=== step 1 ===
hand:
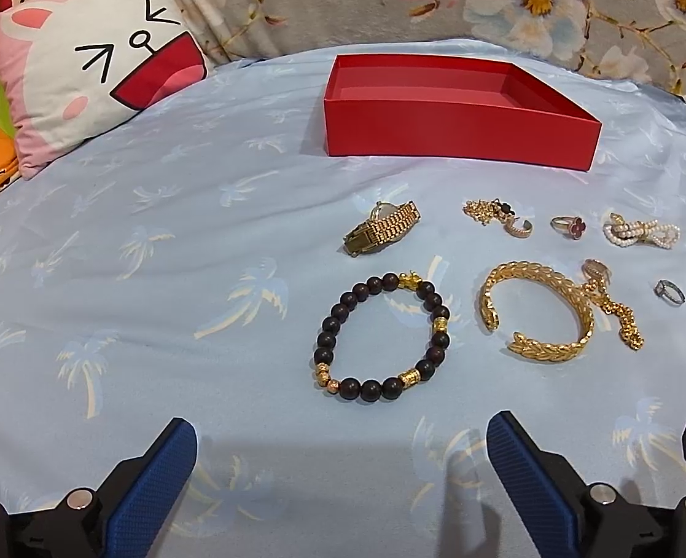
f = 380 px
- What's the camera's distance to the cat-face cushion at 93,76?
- Approximately 405 millimetres
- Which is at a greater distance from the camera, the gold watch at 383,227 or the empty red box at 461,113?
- The empty red box
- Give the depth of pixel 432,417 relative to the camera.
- Approximately 133 millimetres
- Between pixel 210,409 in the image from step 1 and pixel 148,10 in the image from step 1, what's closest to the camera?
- Pixel 210,409 in the image from step 1
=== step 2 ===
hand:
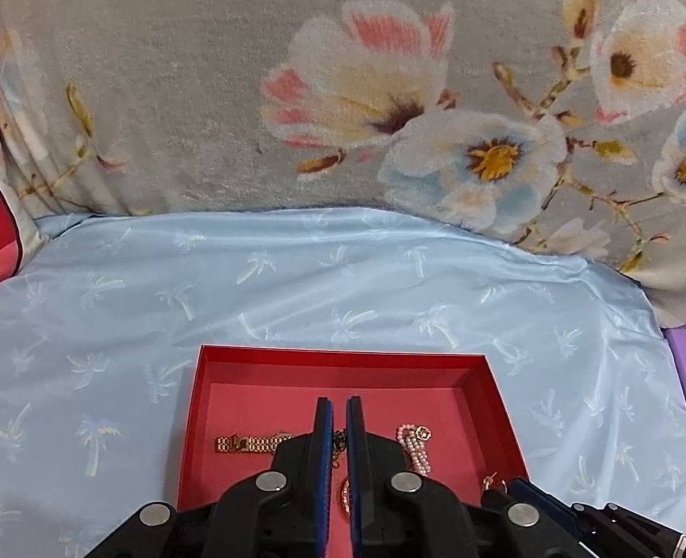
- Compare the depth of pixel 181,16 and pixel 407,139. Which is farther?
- Pixel 407,139
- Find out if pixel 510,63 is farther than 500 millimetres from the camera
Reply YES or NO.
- NO
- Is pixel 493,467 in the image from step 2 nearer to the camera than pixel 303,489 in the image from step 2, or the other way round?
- Pixel 303,489 in the image from step 2
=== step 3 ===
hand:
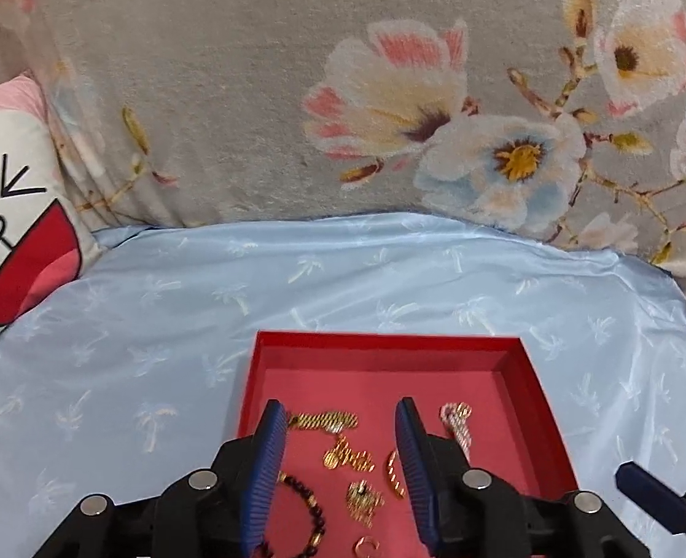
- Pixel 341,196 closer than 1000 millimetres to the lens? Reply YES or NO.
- YES
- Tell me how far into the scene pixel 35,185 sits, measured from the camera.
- Approximately 354 millimetres
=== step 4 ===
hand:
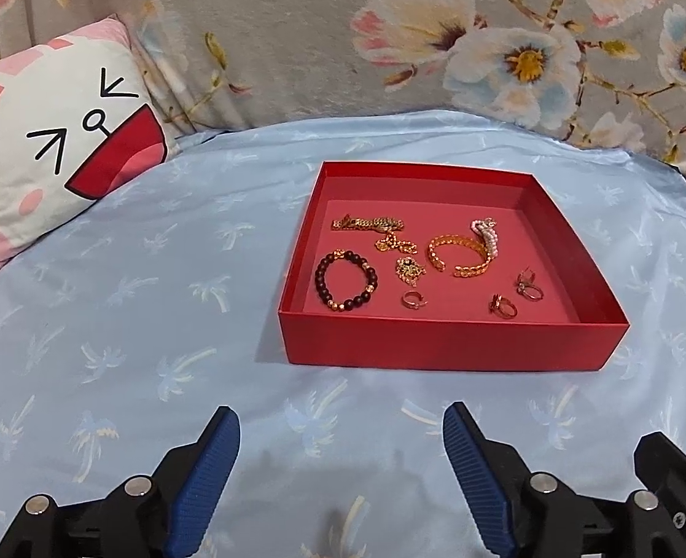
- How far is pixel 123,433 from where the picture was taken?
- Approximately 208 millimetres
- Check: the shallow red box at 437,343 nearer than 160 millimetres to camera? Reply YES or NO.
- NO
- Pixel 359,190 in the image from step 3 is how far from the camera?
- Approximately 476 millimetres
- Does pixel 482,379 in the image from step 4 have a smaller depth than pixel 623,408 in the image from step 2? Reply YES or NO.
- YES
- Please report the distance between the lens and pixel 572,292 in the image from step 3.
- Approximately 424 millimetres
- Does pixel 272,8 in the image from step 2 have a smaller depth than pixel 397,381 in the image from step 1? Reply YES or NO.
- NO
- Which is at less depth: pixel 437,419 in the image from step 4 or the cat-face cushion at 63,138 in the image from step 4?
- Pixel 437,419 in the image from step 4
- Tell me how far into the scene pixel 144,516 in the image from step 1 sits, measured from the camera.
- Approximately 69 millimetres
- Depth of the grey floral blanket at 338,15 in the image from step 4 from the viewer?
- Approximately 454 millimetres
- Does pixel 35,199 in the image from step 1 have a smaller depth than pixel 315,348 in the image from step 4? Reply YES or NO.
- NO
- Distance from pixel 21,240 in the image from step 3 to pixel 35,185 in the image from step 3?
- Approximately 76 millimetres
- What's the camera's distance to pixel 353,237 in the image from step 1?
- Approximately 203 millimetres
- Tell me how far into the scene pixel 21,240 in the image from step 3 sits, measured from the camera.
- Approximately 333 millimetres
